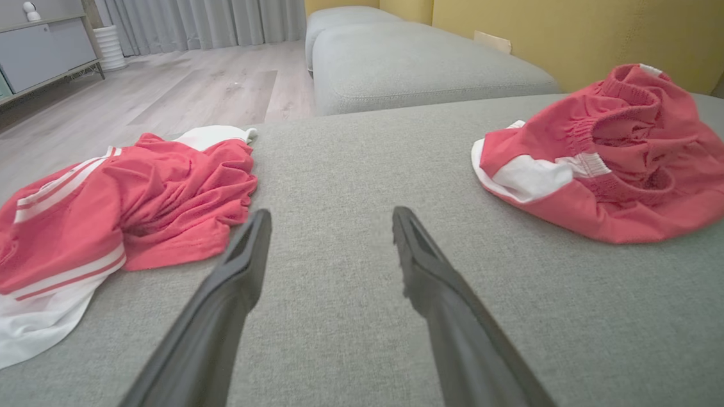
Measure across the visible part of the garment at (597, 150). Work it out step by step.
Real span ≈ 12.9 cm
Edge pixels: (569, 95), (644, 242)
Apparent span = sqrt((644 - 569)^2 + (242 - 95)^2) = 165 px
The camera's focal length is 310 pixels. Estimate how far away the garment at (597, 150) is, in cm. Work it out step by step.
Depth = focal length * real span / apparent span = 310 * 12.9 / 165 = 24.2 cm
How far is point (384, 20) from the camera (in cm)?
162.9
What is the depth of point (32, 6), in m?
2.28
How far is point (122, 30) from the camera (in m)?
3.40
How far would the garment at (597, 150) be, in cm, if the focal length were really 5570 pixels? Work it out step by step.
Depth = focal length * real span / apparent span = 5570 * 12.9 / 165 = 435.5 cm
